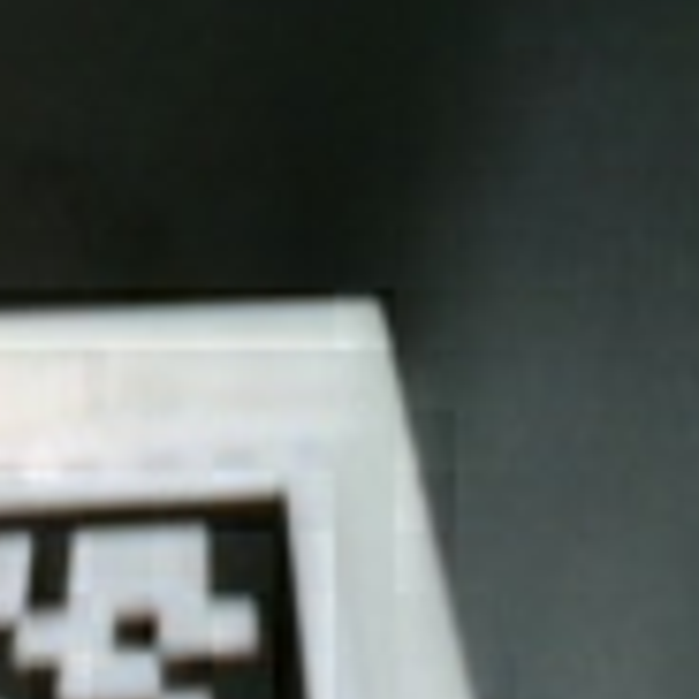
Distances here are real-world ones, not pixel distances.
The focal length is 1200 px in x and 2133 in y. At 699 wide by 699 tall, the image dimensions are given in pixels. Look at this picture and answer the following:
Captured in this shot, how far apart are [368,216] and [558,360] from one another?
19 millimetres

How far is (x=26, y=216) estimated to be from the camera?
0.098 metres

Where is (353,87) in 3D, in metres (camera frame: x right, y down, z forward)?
(0.000, -0.012, 0.101)

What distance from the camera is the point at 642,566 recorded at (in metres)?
0.114

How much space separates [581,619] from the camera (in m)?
0.114

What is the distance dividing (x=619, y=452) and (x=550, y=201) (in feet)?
0.049

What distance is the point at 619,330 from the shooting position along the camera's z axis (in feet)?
0.358

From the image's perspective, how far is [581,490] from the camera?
0.111m

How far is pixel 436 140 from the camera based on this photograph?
103 millimetres

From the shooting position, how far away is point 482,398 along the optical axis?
108 mm

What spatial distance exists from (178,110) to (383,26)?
0.018 m

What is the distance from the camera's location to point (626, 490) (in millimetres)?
112

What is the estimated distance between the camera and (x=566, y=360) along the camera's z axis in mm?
109

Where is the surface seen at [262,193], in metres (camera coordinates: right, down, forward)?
(-0.007, -0.007, 0.101)

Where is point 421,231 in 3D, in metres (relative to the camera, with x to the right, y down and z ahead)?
(0.006, -0.006, 0.104)
